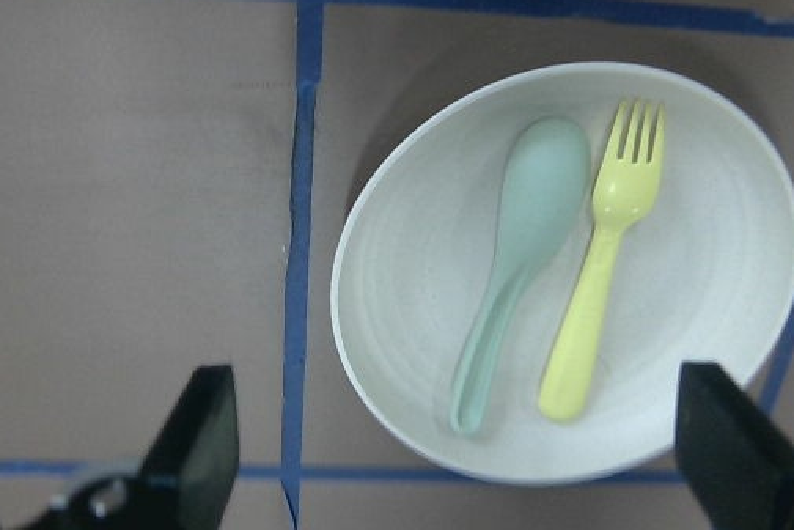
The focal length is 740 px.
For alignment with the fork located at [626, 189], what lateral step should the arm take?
right: 75 mm
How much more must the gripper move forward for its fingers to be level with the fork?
144 mm
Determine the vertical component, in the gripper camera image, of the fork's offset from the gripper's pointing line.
up: 15 mm
